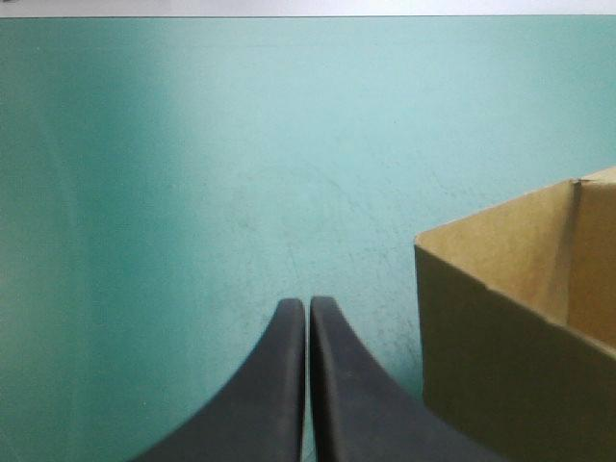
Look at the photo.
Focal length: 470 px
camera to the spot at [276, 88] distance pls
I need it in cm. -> 49.2 centimetres
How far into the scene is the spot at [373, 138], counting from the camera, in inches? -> 18.7 inches
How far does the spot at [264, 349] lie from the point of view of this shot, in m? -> 0.090 metres
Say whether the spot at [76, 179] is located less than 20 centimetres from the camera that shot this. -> no
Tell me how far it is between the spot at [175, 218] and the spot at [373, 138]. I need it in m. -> 0.211 metres
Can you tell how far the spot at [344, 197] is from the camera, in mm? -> 423 millimetres
